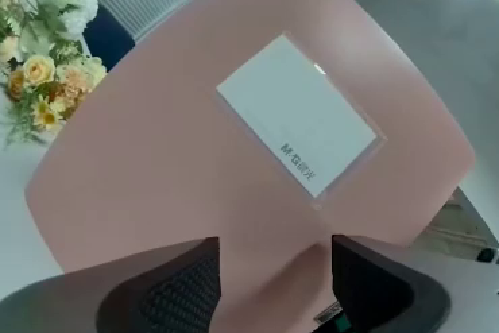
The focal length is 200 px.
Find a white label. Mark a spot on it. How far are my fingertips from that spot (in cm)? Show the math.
Where the fingertips would meet: at (292, 232), depth ≈ 11.0 cm
White label: at (297, 113), depth ≈ 11.9 cm
Forward = object depth - fingertip depth = 11.9 - 11.0 = 0.9 cm
Right of the fingertips ≈ 0.3 cm
Down from the fingertips ≈ -6.8 cm
Straight-line distance = √(forward² + right² + down²) = √(0.9² + 0.3² + (-6.8)²) = 6.9 cm
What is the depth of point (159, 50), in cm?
11.7
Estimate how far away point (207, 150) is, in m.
0.11
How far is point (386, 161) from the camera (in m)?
0.12
